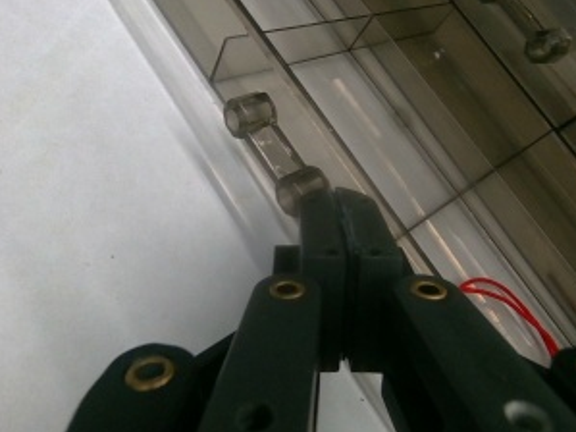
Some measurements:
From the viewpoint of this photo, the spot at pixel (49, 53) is 11.2cm away.
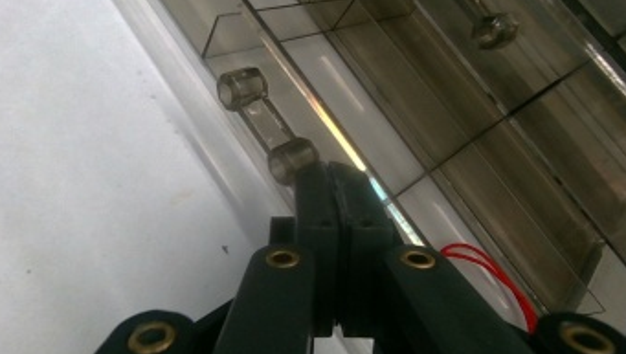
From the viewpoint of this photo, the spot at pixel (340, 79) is 16.3cm away.
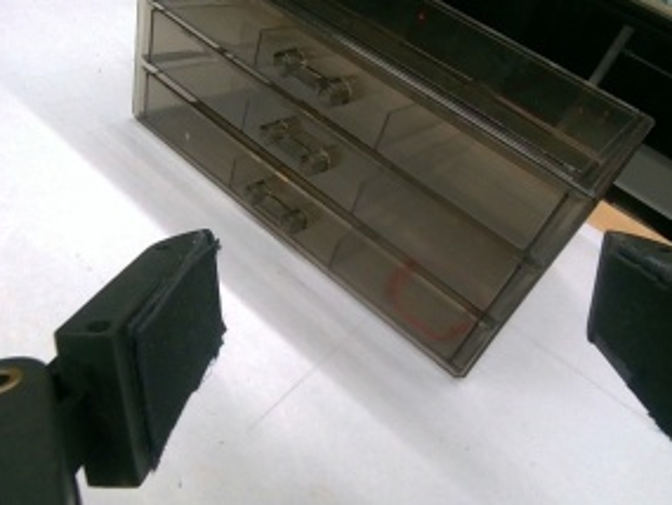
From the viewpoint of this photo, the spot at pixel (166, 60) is 26.6cm away.
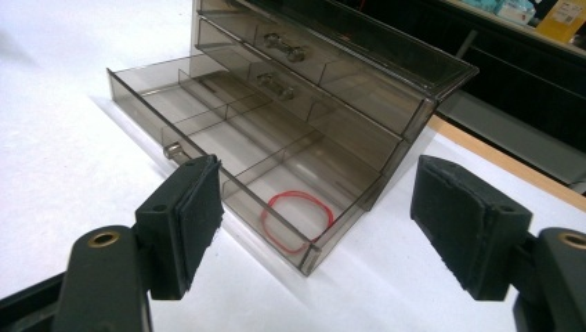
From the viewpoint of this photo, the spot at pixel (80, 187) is 19.2cm away.
